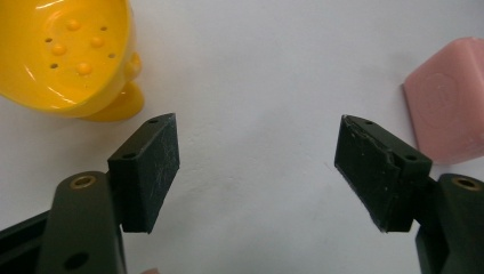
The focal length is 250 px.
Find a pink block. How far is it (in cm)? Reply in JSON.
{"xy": [444, 85], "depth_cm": 16.8}
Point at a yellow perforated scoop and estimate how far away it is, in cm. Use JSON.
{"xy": [71, 62], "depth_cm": 14.5}
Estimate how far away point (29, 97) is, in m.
0.122
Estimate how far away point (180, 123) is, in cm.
16.6
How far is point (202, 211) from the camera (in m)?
0.145
